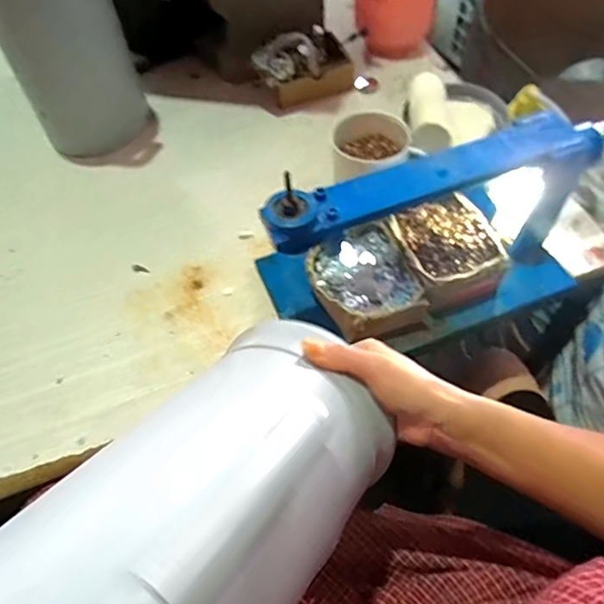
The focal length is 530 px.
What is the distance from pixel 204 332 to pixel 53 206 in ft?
1.112

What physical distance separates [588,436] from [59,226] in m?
0.714

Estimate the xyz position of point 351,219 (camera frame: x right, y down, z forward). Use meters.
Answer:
(0.048, -0.079, 0.506)

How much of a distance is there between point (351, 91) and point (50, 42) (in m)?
0.456

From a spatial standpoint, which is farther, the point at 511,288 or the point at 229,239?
the point at 229,239

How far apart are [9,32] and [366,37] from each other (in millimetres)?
571

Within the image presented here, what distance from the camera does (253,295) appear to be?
2.219 feet

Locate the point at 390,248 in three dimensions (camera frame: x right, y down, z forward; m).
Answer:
(0.108, -0.066, 0.643)

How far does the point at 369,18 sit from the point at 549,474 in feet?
2.680

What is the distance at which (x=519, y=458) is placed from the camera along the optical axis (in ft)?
1.332

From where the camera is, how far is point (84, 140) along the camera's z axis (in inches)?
33.10

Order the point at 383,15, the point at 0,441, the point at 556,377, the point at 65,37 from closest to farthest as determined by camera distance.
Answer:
the point at 0,441
the point at 65,37
the point at 556,377
the point at 383,15

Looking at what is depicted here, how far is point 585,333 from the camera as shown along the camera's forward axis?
724 millimetres

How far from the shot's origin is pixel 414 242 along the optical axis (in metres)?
0.633

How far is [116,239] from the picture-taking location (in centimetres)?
75.1

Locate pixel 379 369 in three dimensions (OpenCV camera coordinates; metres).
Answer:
(0.059, 0.052, 0.401)

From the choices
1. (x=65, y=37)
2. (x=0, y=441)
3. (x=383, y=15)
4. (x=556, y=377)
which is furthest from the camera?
(x=383, y=15)

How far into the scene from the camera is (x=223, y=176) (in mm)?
815

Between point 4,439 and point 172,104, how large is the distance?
1.968 feet

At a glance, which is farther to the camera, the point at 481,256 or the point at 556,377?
the point at 556,377

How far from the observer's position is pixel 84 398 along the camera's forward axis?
0.613 m

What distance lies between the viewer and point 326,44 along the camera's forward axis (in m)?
0.854

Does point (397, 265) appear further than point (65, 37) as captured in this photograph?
No
